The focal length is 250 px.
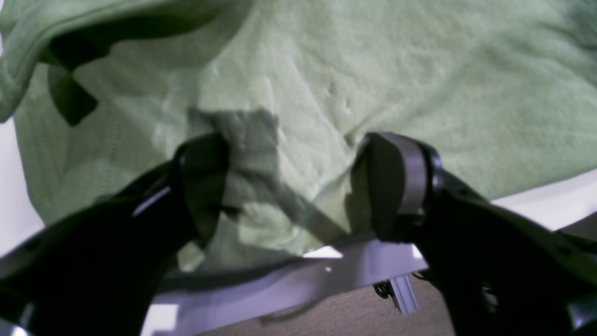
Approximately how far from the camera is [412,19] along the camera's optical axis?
111 millimetres

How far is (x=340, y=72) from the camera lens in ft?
0.360

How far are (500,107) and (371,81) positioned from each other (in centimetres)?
6.1

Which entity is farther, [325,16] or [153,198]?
[325,16]

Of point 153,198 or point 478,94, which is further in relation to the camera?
point 478,94

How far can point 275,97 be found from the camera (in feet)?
0.333

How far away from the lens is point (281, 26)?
10.7 cm

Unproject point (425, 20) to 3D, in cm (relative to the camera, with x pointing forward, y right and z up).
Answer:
(11.1, 5.4, 6.6)

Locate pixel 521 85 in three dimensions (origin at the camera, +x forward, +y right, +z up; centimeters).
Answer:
(11.2, 9.8, 3.8)

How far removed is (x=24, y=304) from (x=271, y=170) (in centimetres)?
6.9

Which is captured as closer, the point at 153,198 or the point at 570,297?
the point at 570,297

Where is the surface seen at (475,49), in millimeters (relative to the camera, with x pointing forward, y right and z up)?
(110, 76, 53)

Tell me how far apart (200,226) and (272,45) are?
0.256ft

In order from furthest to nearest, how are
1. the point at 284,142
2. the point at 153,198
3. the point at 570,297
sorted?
the point at 284,142 > the point at 153,198 > the point at 570,297

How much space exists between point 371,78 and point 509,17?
2.58 inches

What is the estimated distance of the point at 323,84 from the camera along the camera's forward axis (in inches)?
4.26

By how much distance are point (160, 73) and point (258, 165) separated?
0.163 ft

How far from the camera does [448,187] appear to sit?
0.072 m

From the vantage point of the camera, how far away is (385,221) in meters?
0.083

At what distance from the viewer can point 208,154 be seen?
8.6 centimetres

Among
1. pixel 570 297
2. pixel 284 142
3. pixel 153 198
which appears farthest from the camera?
pixel 284 142

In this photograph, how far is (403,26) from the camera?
11.1 cm

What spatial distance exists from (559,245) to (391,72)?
8.5cm
